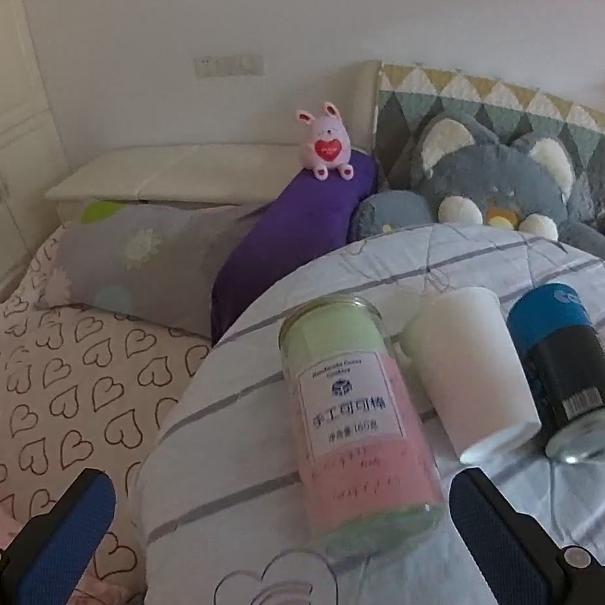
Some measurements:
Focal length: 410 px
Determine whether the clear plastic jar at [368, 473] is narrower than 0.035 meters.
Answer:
No
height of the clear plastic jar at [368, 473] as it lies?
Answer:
Approximately 0.061 meters
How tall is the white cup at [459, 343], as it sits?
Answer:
Approximately 0.064 meters
